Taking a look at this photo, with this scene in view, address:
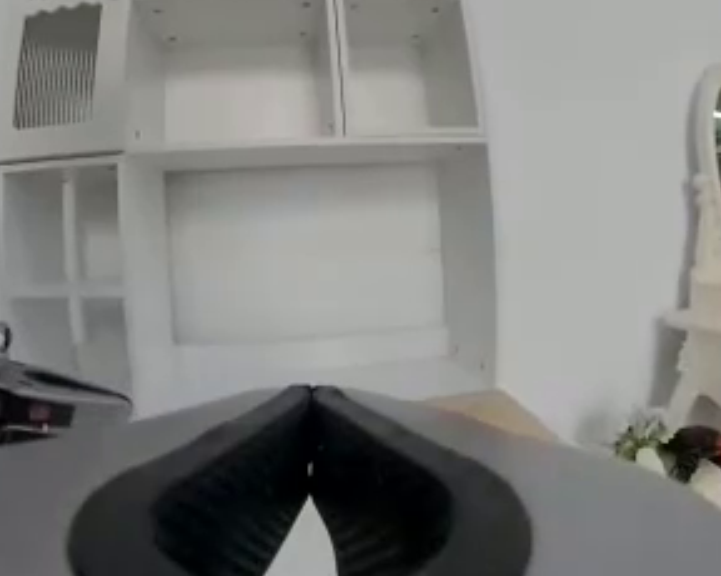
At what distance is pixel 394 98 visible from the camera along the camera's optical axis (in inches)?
35.09

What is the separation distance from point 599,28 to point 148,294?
4.909ft

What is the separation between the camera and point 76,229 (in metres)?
0.813

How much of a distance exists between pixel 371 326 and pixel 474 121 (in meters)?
0.558

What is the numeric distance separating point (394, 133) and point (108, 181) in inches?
28.26

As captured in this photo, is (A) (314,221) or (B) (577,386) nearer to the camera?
(A) (314,221)

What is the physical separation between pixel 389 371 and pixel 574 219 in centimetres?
67.3

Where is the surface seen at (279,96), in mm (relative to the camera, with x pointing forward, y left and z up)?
(826, 196, 467)

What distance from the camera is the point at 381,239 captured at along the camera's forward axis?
95.9cm

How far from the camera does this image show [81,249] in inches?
32.55

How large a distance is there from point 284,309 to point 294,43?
68.0cm

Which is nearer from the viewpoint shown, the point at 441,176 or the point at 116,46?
the point at 116,46

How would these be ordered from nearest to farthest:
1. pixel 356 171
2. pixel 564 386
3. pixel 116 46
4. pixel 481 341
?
pixel 116 46
pixel 481 341
pixel 356 171
pixel 564 386

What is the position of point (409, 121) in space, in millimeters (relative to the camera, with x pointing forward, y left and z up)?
(909, -134, 425)

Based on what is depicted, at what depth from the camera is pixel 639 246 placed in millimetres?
1082

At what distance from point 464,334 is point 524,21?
0.899 m

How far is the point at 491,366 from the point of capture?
0.804 m

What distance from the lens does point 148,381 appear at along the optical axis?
678mm

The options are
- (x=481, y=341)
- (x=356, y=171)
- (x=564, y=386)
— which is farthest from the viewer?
(x=564, y=386)

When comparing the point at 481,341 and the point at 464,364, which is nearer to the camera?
the point at 481,341

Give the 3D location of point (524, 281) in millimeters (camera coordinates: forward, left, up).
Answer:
(1011, -447, 7)

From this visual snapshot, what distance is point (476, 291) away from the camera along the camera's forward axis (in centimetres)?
83.4

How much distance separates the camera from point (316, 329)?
965mm
